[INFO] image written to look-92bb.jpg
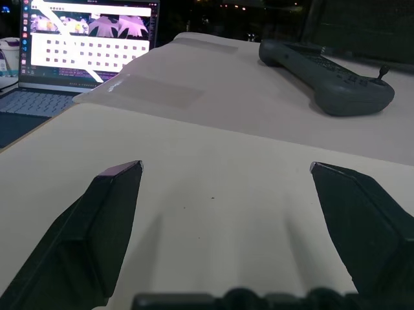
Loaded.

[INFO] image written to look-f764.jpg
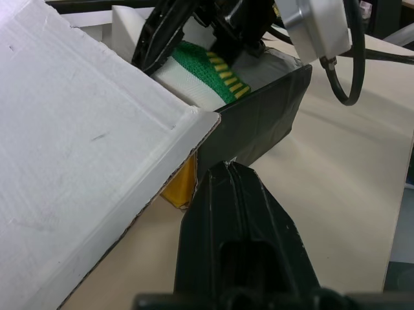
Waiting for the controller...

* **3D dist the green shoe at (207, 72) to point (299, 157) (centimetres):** 12
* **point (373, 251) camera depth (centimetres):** 17
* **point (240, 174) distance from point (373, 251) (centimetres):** 14
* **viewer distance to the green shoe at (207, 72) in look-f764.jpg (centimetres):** 15
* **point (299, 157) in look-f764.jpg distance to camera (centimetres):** 22
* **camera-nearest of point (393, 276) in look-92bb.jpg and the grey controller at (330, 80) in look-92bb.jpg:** point (393, 276) in look-92bb.jpg
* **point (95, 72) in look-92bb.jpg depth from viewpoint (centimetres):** 60
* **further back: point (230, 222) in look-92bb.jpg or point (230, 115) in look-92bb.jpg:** point (230, 115) in look-92bb.jpg
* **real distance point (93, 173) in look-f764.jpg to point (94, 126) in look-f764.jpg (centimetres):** 2
